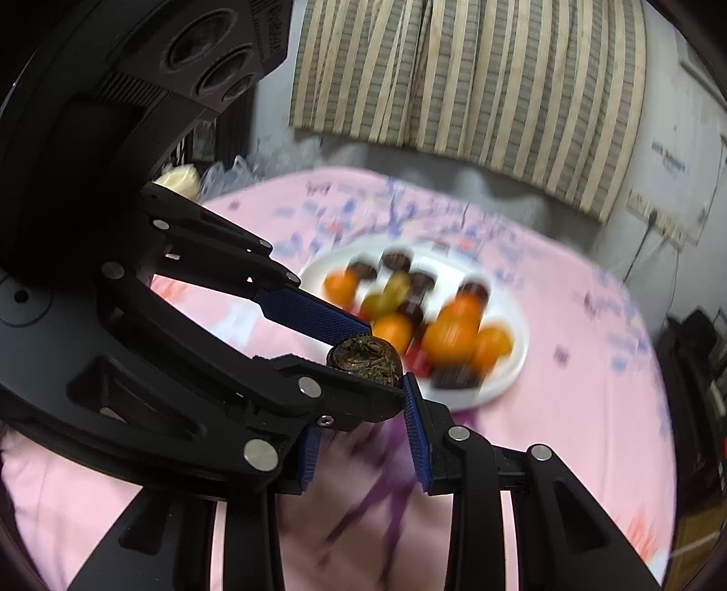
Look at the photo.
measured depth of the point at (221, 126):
115.2 centimeters.
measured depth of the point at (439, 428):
8.1 centimeters.
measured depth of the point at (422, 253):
37.8 centimeters.
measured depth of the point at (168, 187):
29.0 centimeters.
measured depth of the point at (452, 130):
77.3 centimeters.
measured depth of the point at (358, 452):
18.9 centimeters.
